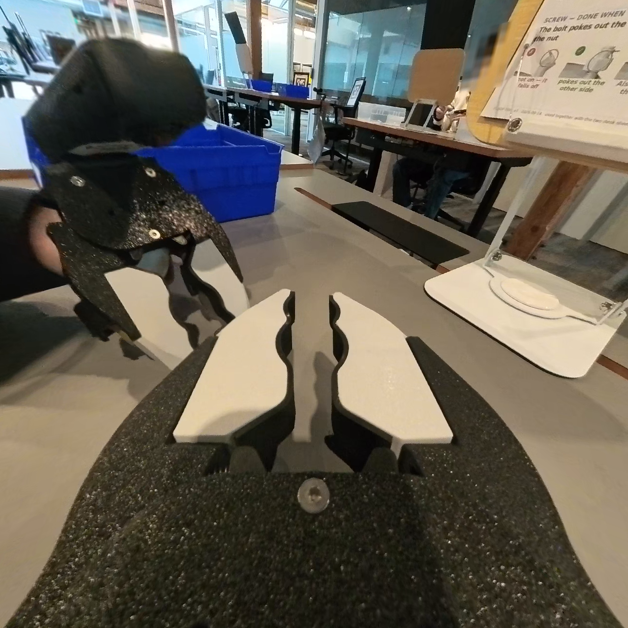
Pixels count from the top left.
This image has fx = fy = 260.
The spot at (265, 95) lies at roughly 2610 mm from the camera.
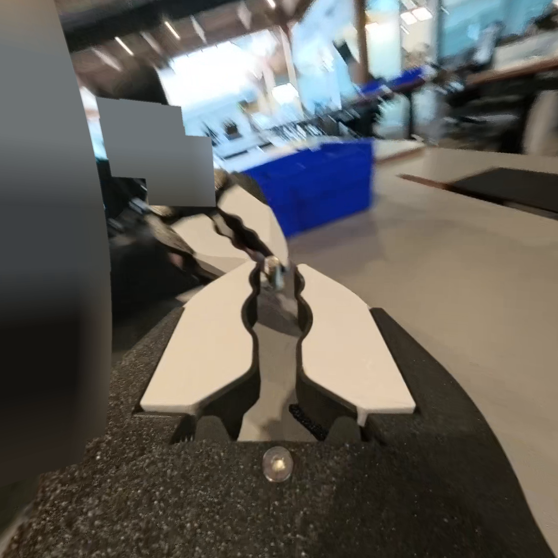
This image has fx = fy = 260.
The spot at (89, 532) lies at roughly 39 mm from the camera.
